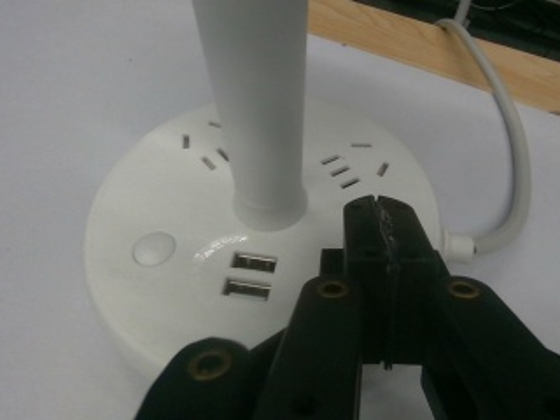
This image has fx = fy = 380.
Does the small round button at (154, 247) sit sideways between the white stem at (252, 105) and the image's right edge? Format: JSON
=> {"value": "no"}
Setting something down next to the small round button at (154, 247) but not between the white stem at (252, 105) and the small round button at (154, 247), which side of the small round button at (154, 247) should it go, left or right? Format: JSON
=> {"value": "left"}
